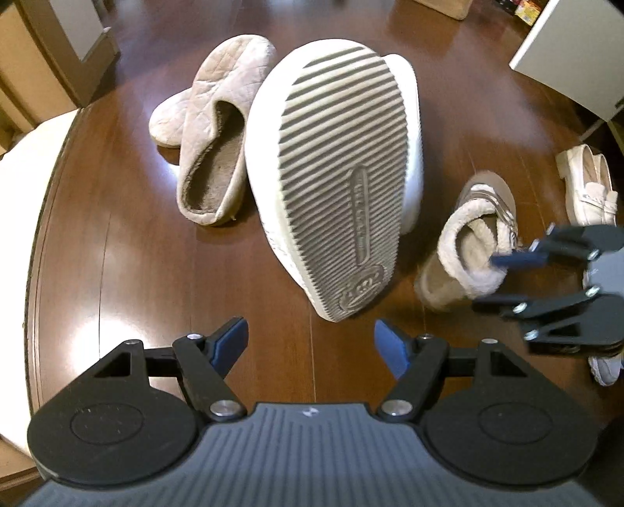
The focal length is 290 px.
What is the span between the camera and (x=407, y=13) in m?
0.570

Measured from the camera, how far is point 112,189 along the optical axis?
1.150 feet

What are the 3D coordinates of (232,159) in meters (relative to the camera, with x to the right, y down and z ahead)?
(-0.103, -0.120, 0.332)

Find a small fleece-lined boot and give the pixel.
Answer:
[468, 250]

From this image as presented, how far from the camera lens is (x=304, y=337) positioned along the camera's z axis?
1.085 ft

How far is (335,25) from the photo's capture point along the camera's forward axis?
0.504 meters

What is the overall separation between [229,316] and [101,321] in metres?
0.183

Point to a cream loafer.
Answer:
[589, 187]

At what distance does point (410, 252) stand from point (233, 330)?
30.0cm

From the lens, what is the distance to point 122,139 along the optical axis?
0.375m

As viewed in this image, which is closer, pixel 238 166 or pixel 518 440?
pixel 518 440

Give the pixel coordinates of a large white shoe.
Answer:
[335, 176]

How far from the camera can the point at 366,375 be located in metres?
0.326

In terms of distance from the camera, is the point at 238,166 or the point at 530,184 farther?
the point at 530,184

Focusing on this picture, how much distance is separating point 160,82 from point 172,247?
33.6 cm

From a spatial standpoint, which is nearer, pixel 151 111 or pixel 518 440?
pixel 518 440

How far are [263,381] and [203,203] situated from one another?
0.224 metres

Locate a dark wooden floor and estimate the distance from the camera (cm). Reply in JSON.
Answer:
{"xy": [129, 265], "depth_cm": 32.6}

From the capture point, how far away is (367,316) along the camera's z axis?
13.55 inches

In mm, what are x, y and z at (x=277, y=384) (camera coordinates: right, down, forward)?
(-46, 144, 312)

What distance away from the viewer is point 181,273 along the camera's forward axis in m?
0.333
